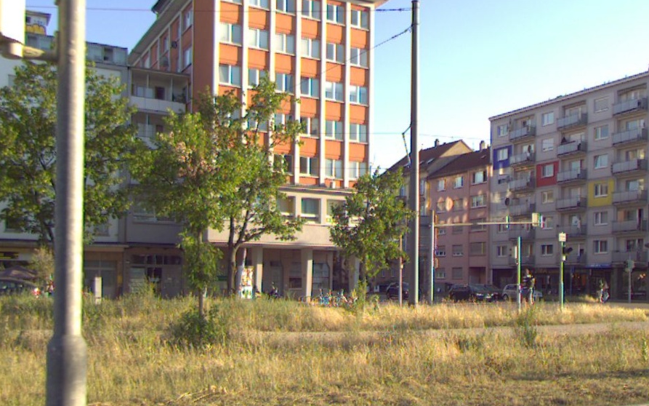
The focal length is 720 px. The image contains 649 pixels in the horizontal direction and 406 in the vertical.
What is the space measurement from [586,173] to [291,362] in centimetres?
6844

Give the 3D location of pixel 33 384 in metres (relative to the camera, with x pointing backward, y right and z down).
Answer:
(-9.56, -3.92, 2.35)

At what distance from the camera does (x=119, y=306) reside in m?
20.8

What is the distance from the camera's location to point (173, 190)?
14.8 m

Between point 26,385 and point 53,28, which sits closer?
point 53,28

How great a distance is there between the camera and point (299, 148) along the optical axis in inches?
2087

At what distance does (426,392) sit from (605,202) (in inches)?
2698

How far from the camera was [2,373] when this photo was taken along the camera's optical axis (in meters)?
10.3

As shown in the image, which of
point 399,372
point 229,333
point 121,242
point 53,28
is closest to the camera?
point 53,28

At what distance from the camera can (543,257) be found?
7871 cm

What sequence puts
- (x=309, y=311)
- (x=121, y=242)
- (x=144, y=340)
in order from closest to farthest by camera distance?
1. (x=144, y=340)
2. (x=309, y=311)
3. (x=121, y=242)

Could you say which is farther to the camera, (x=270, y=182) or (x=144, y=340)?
(x=270, y=182)

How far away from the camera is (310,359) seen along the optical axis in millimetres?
12668

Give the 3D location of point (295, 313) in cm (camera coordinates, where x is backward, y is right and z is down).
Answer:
(-2109, -84, 315)

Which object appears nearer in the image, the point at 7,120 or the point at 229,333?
the point at 229,333

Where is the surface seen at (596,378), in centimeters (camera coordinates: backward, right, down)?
(-1009, 392, 243)

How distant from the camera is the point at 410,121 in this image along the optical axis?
1057 inches

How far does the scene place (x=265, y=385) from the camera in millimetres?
9066

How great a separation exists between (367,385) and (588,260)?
69.0 meters

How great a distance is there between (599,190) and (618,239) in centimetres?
523

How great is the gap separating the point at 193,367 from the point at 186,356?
123 cm

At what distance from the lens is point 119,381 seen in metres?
9.08

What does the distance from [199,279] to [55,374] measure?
477 cm
